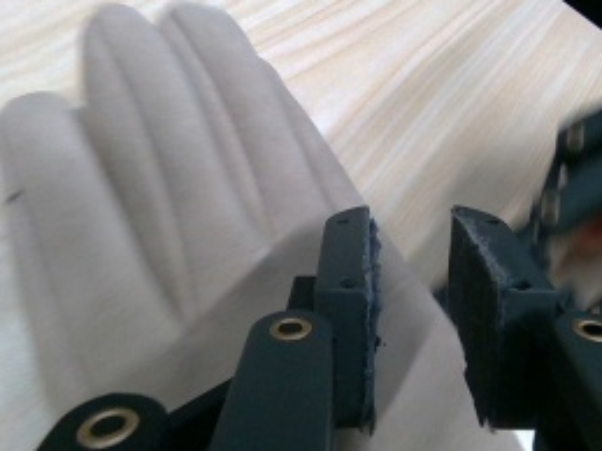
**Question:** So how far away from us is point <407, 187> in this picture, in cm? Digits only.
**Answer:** 18.8

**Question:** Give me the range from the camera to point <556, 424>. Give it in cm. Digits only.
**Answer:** 6.7

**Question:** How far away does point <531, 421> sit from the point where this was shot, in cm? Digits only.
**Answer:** 7.5

